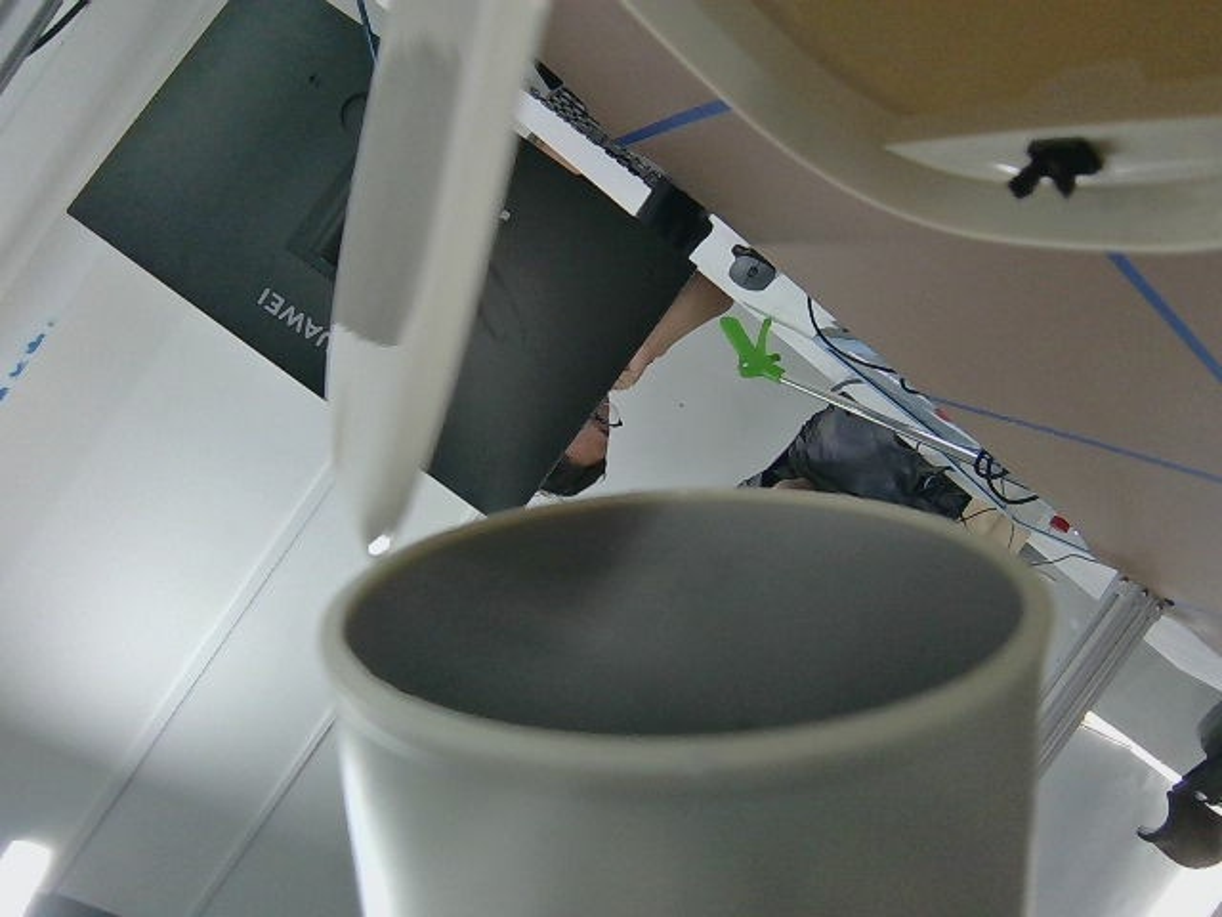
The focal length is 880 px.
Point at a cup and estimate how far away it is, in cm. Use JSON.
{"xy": [728, 702], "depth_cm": 14.1}
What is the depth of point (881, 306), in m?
0.728
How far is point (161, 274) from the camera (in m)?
0.854
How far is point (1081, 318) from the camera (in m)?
0.516
